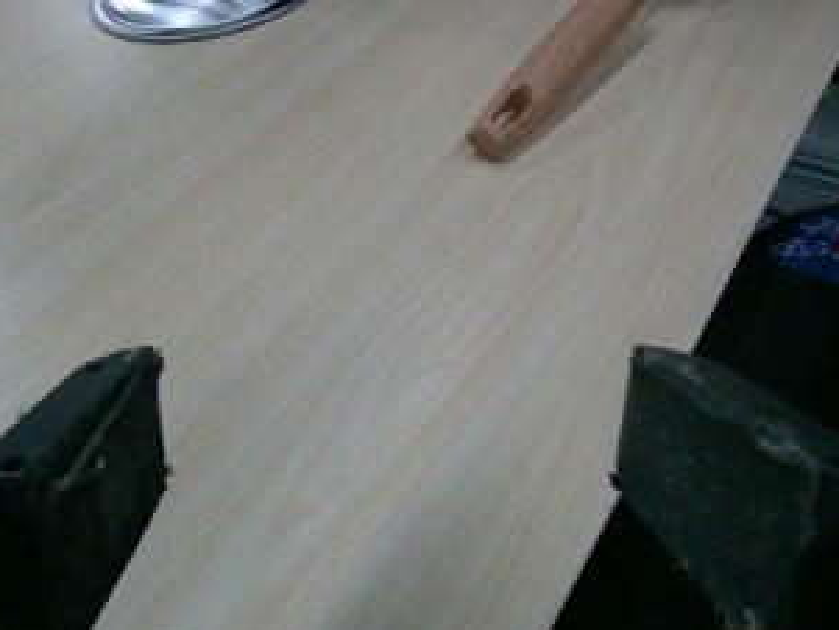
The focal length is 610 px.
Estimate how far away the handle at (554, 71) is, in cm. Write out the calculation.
True size: about 2.1 cm
Edge pixels: (534, 53), (573, 88)
Size in the image = sqrt((573 - 534)^2 + (88 - 53)^2) = 52 px
Distance = focal length * true size / size in the image = 610 * 2.1 / 52 = 24.6 cm
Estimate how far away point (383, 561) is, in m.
0.15
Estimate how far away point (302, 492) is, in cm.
16.1
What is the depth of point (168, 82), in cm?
29.9
